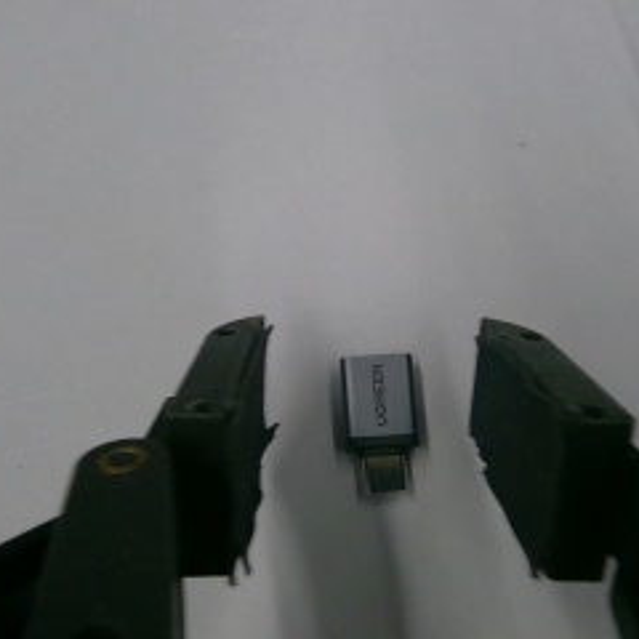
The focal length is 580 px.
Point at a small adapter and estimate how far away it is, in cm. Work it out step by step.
Pixel: (379, 376)
Edge pixels: (377, 355), (385, 490)
Size in pixels = sqrt((385 - 377)^2 + (490 - 355)^2) = 135 px
Real size: about 2.6 cm
Distance = focal length * real size / size in pixels = 580 * 2.6 / 135 = 11.2 cm
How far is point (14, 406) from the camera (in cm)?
12.4
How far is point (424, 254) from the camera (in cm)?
12.8
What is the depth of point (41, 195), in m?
0.14
